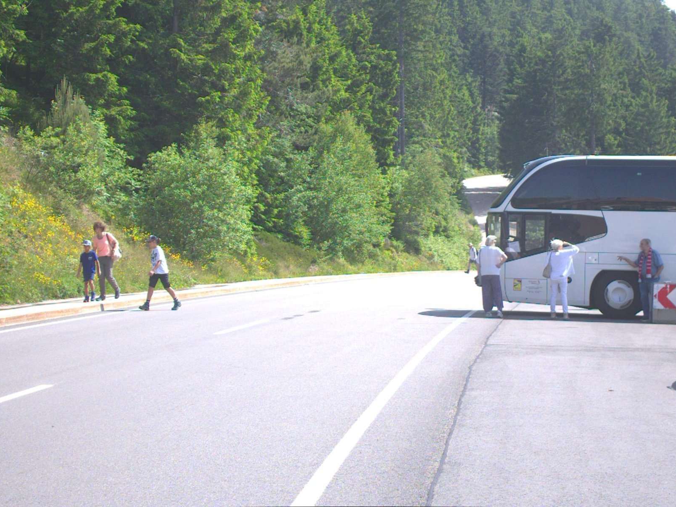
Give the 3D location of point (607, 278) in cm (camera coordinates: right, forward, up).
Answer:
(560, 3007, -52)

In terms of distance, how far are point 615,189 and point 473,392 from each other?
16.4m

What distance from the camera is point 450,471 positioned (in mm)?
9384

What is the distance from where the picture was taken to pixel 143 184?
48654 millimetres

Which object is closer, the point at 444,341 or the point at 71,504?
the point at 71,504

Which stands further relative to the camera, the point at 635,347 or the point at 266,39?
the point at 266,39

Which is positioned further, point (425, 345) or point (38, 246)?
point (38, 246)

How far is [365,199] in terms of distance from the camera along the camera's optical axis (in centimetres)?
6982

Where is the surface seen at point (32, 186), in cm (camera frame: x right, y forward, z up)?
(-819, 3893, 179)

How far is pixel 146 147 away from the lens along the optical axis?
54967 mm

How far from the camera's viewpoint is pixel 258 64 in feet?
187

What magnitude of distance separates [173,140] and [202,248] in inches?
412

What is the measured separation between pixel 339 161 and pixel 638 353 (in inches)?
1934

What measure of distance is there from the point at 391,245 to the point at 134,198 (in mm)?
28722

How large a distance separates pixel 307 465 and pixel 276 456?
17.2 inches

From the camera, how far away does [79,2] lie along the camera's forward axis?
5461cm

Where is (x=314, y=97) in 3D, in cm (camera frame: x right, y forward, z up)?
(-113, 7130, 761)

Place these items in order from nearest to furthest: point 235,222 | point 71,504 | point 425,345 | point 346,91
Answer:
point 71,504, point 425,345, point 235,222, point 346,91

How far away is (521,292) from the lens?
30.5 m

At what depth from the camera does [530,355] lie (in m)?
19.4

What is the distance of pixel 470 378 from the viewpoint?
15.9m

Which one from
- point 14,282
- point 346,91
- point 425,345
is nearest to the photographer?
point 425,345

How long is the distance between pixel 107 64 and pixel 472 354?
36944 millimetres
